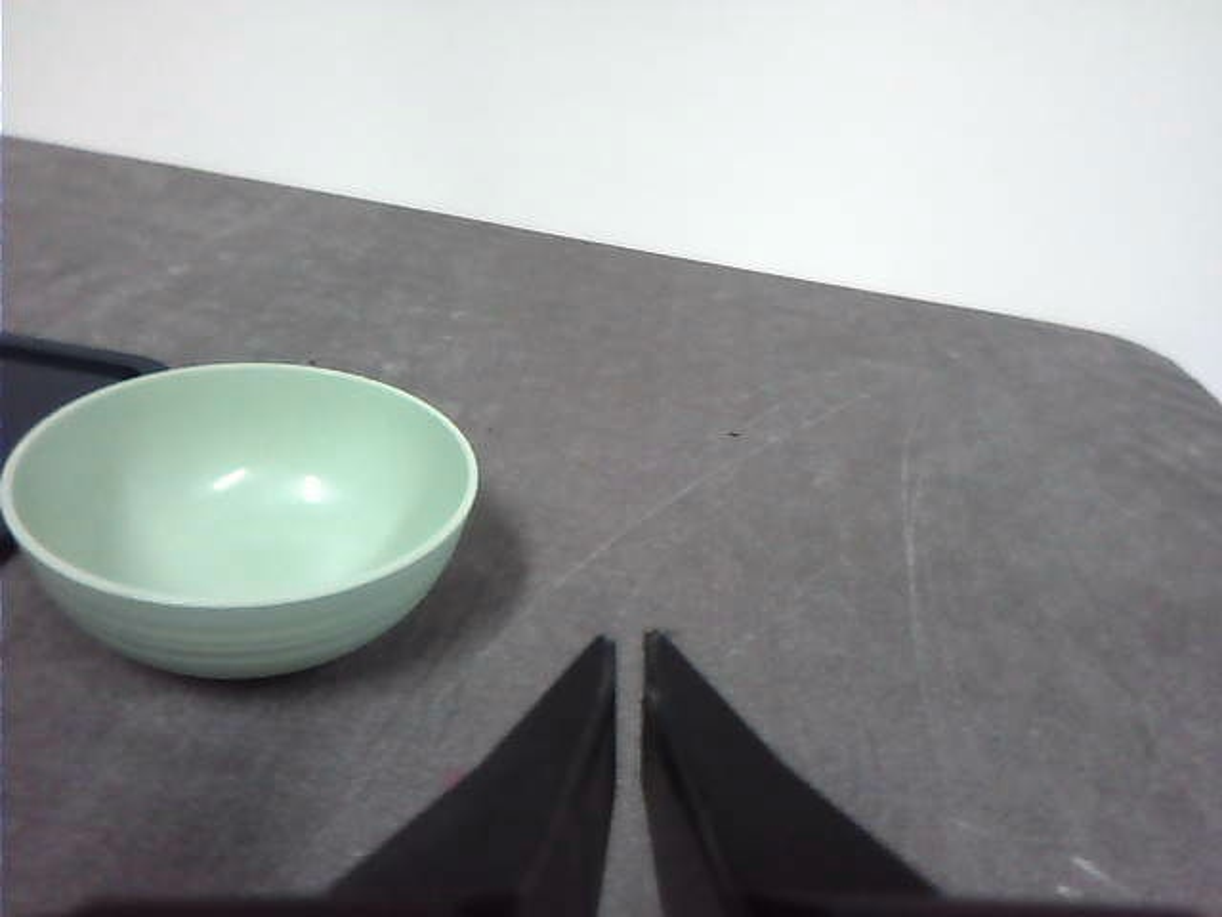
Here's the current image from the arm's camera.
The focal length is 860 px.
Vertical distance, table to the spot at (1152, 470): 0 mm
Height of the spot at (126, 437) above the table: 39 mm
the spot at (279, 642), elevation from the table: 36 mm
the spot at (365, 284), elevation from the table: 0 mm
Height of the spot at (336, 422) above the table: 36 mm
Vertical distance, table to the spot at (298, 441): 27 mm
